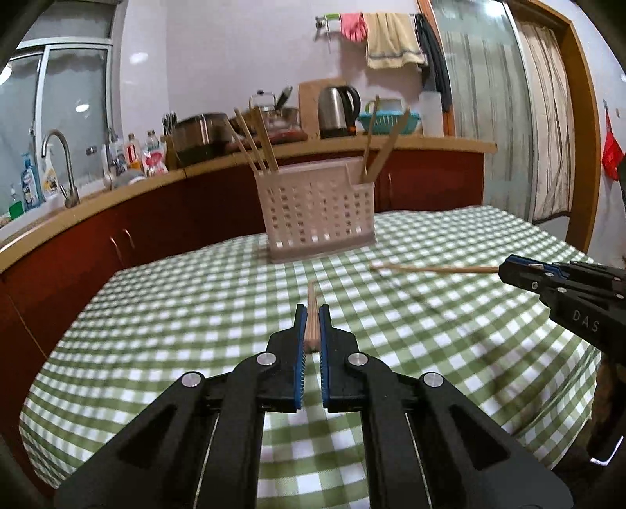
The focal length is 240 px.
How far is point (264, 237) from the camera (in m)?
0.524
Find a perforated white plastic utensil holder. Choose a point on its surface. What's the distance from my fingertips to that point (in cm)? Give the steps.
Where the fingertips would meet: pixel (313, 315), depth ≈ 13.1 cm
Perforated white plastic utensil holder: pixel (316, 212), depth ≈ 36.9 cm
Ahead = object depth - fingertip depth = 36.9 - 13.1 = 23.8 cm
Right of the fingertips ≈ 0.5 cm
Down from the fingertips ≈ -9.6 cm
Distance = sqrt(ahead^2 + right^2 + down^2) = sqrt(23.8^2 + 0.5^2 + (-9.6)^2) = 25.7 cm
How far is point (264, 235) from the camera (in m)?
0.531
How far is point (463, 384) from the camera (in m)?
0.151
